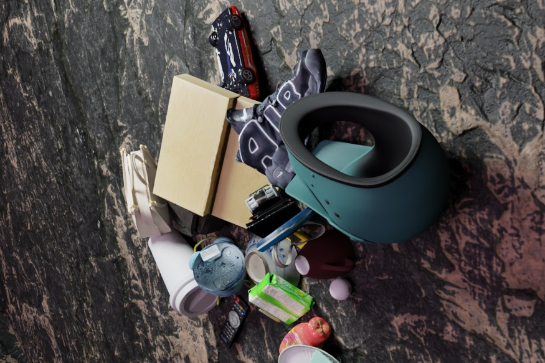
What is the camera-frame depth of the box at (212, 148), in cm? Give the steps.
Edge pixels: (225, 88), (199, 215)
Real size across the line of sight ~ 24.9 cm
Size in the image = sqrt((225 - 199)**2 + (215 - 88)**2) = 130 px
Focal length ~ 570 px
Distance from the camera = focal length * real size / size in the image = 570 * 24.9 / 130 = 109.2 cm
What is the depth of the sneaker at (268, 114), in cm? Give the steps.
Edge pixels: (318, 48), (271, 184)
Real size across the line of sight ~ 24.4 cm
Size in the image = sqrt((318 - 271)**2 + (184 - 48)**2) = 144 px
Distance from the camera = focal length * real size / size in the image = 570 * 24.4 / 144 = 96.6 cm
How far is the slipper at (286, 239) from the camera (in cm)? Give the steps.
Edge pixels: (259, 252), (309, 207)
Real size across the line of sight ~ 11.2 cm
Size in the image = sqrt((309 - 259)**2 + (252 - 207)**2) = 67 px
Distance from the camera = focal length * real size / size in the image = 570 * 11.2 / 67 = 95.3 cm
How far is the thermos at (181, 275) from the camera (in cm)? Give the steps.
Edge pixels: (160, 235), (201, 314)
Real size across the line of sight ~ 21.5 cm
Size in the image = sqrt((201 - 160)**2 + (314 - 235)**2) = 89 px
Distance from the camera = focal length * real size / size in the image = 570 * 21.5 / 89 = 137.7 cm
